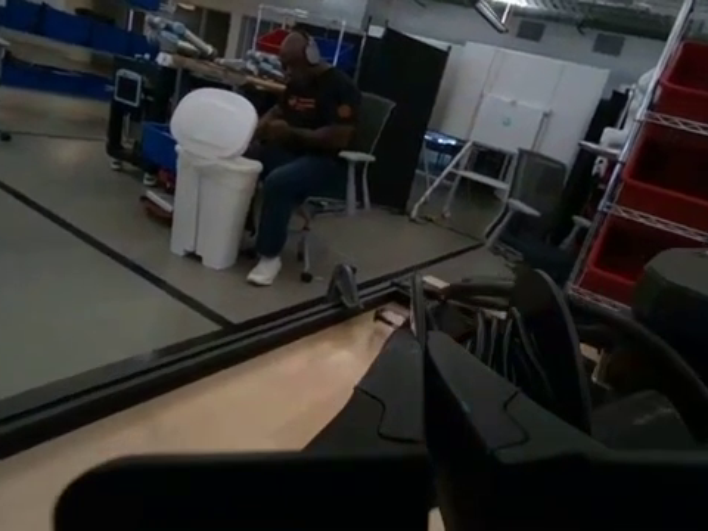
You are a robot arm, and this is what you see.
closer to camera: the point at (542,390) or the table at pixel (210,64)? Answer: point at (542,390)
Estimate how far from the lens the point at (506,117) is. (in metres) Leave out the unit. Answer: 4.34
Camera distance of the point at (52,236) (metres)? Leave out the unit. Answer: 2.56
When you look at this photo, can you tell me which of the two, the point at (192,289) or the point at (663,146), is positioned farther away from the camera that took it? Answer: point at (192,289)
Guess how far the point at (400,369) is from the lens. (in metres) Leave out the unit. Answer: 0.08
